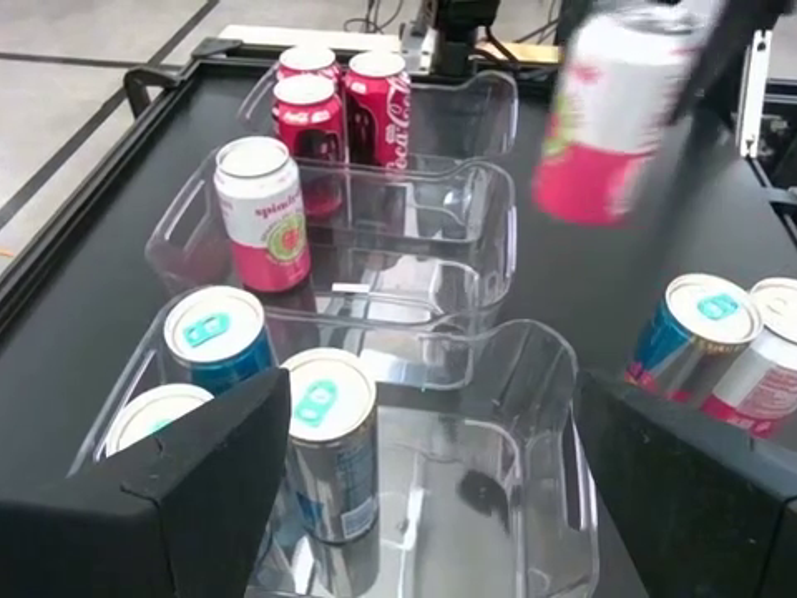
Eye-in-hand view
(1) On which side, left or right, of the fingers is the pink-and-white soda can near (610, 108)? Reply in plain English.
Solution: In this image, the pink-and-white soda can near (610, 108) sits on the gripper's right.
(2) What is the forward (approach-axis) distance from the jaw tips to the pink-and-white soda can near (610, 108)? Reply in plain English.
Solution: Along where the gripper points, the separation between its tips and the pink-and-white soda can near (610, 108) is 14.5 cm.
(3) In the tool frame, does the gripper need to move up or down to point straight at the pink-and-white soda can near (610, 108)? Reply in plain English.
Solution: To aim directly at the pink-and-white soda can near (610, 108), the end effector must shift, in its own frame, up.
